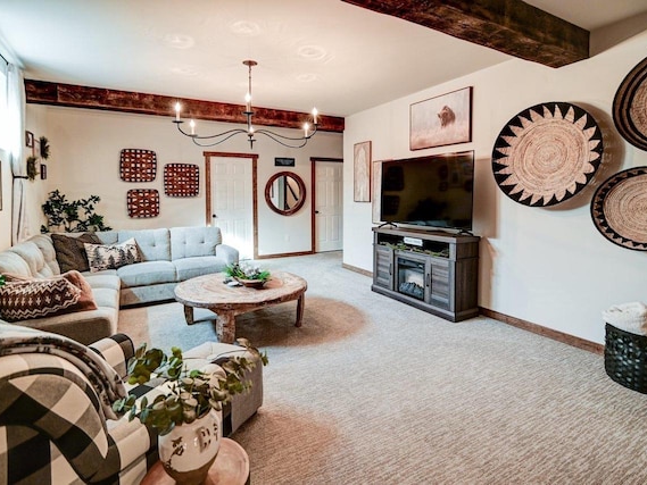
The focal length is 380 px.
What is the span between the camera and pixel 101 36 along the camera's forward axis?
130 inches

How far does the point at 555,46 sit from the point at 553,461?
2840 mm

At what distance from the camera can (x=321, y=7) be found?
9.00 ft

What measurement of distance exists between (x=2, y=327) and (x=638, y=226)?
12.2 ft

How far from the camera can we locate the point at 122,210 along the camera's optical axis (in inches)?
239

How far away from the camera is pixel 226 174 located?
7.02m

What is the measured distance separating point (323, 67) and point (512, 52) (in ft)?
6.17

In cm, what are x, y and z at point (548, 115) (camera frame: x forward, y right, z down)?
(341, 200, -113)

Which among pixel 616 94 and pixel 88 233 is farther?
pixel 88 233

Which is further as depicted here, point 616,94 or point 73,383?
point 616,94

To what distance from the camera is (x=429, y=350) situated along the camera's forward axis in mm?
3248

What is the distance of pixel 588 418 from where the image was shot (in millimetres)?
2265

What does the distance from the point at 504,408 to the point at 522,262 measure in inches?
73.6

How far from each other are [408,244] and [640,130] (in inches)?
92.9

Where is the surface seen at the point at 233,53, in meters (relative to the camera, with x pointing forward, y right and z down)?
(3.66, -0.87, -1.83)

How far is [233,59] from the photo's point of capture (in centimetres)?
382

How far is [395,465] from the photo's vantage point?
1872mm

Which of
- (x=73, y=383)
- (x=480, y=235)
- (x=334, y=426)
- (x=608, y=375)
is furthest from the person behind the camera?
(x=480, y=235)

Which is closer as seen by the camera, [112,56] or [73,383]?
[73,383]

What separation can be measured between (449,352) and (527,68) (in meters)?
2.78

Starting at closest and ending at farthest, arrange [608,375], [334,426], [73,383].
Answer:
[73,383] < [334,426] < [608,375]

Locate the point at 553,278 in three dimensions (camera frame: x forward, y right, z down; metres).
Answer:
(3.55, 2.12, 0.34)

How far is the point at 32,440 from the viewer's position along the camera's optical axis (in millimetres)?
893
